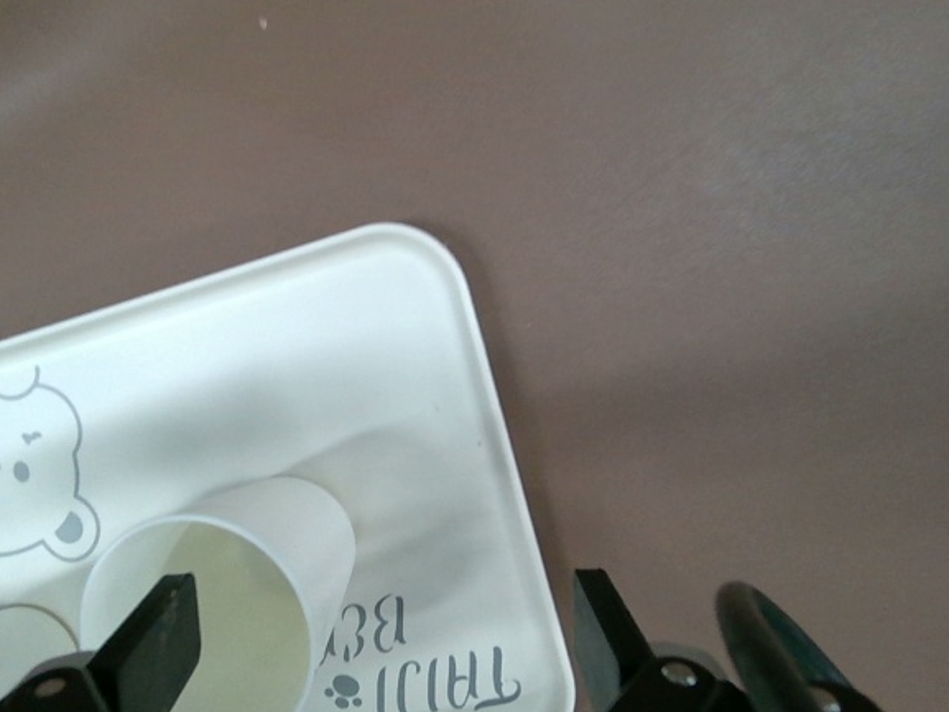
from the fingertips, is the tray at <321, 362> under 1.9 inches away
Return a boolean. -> False
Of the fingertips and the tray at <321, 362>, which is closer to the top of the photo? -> The tray at <321, 362>
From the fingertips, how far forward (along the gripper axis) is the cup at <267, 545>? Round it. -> Approximately 1 inch
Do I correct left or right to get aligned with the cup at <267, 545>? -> Left
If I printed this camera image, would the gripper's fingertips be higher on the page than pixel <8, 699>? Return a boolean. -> True
